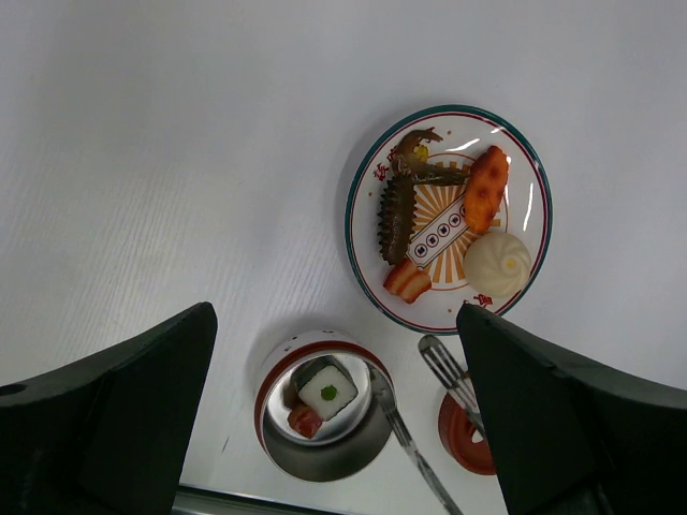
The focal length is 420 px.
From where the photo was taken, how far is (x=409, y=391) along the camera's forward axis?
0.40m

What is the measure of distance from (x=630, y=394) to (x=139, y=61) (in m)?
0.35

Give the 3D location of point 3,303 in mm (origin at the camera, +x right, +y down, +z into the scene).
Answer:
(-250, 31, 303)

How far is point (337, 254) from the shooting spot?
0.36 m

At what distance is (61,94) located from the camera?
0.29 m

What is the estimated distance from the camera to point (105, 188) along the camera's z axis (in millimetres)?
310

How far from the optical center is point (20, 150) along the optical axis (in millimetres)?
293

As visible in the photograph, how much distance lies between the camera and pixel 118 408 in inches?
3.35

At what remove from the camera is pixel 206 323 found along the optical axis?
0.14 metres

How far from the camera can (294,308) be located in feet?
1.18

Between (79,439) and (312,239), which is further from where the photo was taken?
(312,239)

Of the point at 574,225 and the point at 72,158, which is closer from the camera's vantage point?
the point at 72,158

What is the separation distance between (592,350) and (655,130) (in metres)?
0.24

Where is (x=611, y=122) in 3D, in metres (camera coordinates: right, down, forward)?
(0.267, -0.139, 0.415)

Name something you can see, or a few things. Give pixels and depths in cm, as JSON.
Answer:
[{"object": "flat round patterned plate", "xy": [534, 220], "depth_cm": 39.3}]

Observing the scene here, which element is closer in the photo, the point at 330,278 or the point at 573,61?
the point at 330,278

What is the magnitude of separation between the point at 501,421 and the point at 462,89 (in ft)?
1.08

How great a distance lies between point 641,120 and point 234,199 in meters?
0.41
